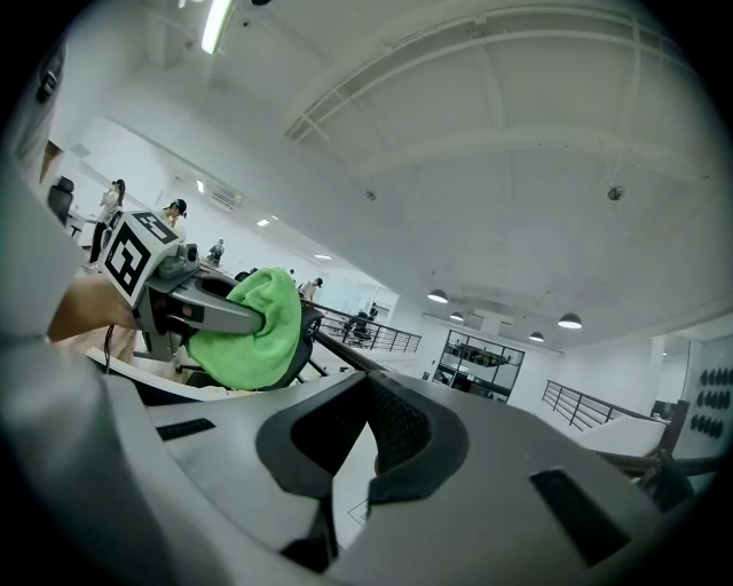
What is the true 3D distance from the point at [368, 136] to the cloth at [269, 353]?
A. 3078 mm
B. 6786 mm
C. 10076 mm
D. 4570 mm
A
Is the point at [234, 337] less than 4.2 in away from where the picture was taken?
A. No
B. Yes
A
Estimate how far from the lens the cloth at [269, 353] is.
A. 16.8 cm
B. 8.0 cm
A
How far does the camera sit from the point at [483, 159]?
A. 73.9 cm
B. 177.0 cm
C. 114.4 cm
B
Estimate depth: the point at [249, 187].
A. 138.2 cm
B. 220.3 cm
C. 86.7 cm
B
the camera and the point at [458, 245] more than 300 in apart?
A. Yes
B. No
B
